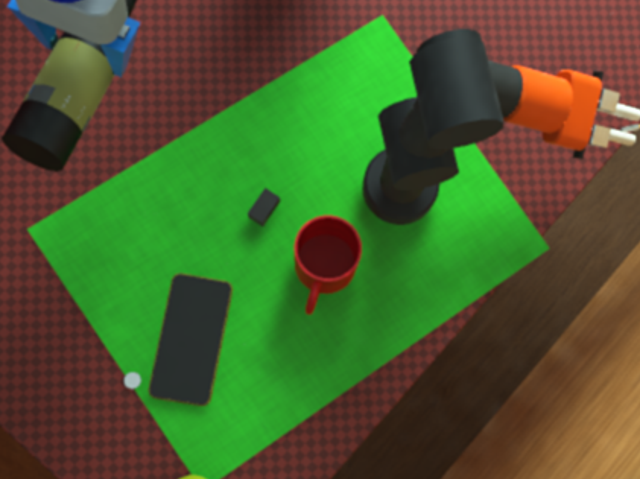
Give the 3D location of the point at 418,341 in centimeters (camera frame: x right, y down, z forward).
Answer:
(12.7, 13.1, 105.9)

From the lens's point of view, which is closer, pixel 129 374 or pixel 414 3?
pixel 129 374

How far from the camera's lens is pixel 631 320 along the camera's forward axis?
4.987 feet

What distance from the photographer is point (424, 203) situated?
1.061 metres

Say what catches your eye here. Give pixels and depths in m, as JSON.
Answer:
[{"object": "mug", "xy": [326, 256], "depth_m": 1.074}, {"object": "bottle", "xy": [66, 91], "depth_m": 0.830}, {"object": "block", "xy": [263, 207], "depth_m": 1.066}, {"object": "phone", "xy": [190, 339], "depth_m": 1.042}]

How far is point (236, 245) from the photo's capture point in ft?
3.537

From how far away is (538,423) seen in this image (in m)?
1.524

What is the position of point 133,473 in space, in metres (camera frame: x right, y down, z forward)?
(-0.225, 0.283, 1.015)

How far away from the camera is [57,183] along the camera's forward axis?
1092 mm

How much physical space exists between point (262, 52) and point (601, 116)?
1.540 ft

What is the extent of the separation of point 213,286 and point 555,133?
0.459 metres

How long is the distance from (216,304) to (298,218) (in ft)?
0.501

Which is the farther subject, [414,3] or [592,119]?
[414,3]

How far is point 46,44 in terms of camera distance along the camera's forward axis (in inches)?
34.12

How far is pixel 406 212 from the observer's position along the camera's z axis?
1058 mm

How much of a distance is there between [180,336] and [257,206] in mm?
188

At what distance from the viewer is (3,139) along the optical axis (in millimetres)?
828
